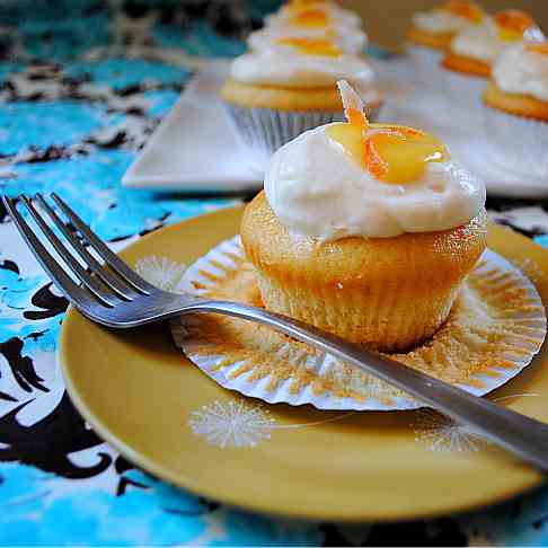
the cupcake at (364, 231) how wide
(in millimeters) 67 mm
Let me know the depth of the cupcake liner at (330, 382). (in millimeters) 287 mm
Give an estimate of the overall length of the cupcake liner at (330, 382). (in millimeters) 107 mm
If you measured the swirl of frosting at (369, 184) with a tape, what would you get along its longest side in millimeters? 62 mm
